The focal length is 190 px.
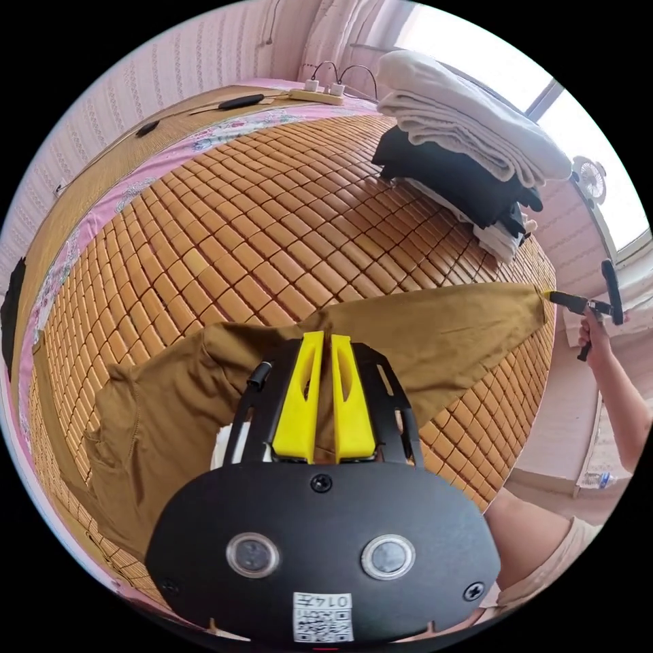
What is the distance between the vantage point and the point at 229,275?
0.666 feet

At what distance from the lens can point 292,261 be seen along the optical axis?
0.221 metres

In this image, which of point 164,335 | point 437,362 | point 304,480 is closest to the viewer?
point 304,480

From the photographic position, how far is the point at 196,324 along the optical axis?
185 millimetres

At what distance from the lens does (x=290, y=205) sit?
0.239 meters

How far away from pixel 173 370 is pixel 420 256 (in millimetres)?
364

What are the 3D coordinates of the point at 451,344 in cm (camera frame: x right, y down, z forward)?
(17.6, 1.6, 24.0)

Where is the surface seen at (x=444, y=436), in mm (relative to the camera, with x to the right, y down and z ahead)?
(158, 140, 211)

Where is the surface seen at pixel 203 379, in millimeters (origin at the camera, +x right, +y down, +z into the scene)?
(-132, 49, 175)

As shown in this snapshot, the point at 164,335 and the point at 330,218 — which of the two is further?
the point at 330,218

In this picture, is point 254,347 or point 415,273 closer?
point 254,347

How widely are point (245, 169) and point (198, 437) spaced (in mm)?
406

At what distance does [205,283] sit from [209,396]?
0.128m

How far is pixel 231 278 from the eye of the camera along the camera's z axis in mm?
203

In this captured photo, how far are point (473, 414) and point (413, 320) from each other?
179 mm

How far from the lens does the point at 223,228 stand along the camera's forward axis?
0.213 m

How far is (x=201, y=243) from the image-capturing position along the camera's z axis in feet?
0.667

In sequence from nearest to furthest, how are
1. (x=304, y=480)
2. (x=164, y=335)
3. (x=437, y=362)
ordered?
1. (x=304, y=480)
2. (x=164, y=335)
3. (x=437, y=362)

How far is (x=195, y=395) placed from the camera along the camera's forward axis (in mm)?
170

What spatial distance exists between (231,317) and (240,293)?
2.9 cm

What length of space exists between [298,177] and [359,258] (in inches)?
7.18

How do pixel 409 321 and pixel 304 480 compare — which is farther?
pixel 409 321

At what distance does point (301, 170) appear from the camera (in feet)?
0.852
